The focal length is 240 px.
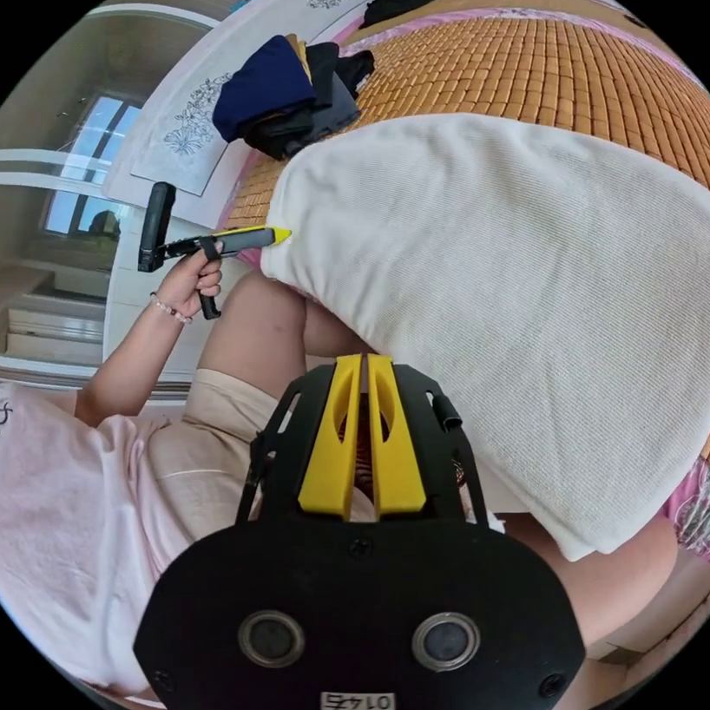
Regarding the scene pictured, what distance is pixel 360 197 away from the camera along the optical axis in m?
0.238

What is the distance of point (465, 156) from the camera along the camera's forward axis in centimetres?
16.6

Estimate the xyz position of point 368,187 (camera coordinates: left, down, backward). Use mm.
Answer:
(-14, -183, -230)

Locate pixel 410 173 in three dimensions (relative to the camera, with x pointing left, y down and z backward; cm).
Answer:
(-5.5, -18.2, -20.0)

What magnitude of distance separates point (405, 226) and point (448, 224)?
43 millimetres

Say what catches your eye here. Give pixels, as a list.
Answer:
- black garment (404, 1)
- pants (509, 279)

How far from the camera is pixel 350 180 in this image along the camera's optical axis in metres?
0.243

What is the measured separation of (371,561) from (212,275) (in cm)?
35.9

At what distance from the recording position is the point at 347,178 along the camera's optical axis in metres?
0.245

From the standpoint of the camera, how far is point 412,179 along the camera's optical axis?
0.656 ft

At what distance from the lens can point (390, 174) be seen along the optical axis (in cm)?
21.2

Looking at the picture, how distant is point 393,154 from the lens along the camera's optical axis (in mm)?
209

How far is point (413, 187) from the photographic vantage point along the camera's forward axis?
7.89 inches
